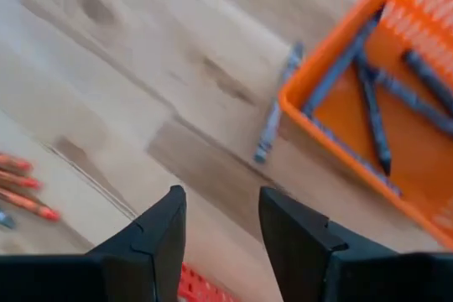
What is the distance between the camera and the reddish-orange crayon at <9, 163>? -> 22.3 cm
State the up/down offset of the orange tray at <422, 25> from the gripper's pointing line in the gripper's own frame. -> Up: 7.0 cm
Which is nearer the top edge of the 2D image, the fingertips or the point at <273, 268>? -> The fingertips
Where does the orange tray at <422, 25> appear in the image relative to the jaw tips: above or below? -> Above
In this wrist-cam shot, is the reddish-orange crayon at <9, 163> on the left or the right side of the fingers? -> Left
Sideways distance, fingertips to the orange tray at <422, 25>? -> Right: 13.0 cm
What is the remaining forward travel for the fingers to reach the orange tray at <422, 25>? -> 9.4 cm
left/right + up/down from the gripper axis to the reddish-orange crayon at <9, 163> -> Left: 16.9 cm; down: 3.2 cm
